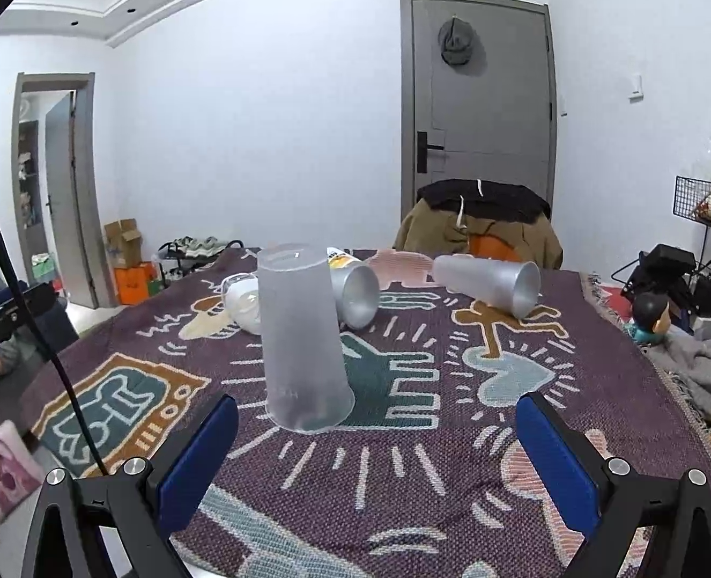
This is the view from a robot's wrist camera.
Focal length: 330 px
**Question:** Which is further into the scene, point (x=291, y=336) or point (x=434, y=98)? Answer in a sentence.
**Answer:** My answer is point (x=434, y=98).

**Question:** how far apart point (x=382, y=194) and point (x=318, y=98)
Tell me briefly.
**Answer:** Looks like 70 cm.

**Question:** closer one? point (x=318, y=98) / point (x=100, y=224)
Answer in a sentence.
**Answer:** Point (x=318, y=98) sits closer.

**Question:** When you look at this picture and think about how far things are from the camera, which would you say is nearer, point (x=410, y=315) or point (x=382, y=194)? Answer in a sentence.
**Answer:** Pretty sure it's point (x=410, y=315).

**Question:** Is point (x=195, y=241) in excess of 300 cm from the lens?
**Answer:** no

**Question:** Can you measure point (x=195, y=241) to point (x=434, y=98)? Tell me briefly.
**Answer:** 171 cm

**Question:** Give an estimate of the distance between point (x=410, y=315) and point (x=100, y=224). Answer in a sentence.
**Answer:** The distance is about 285 cm.

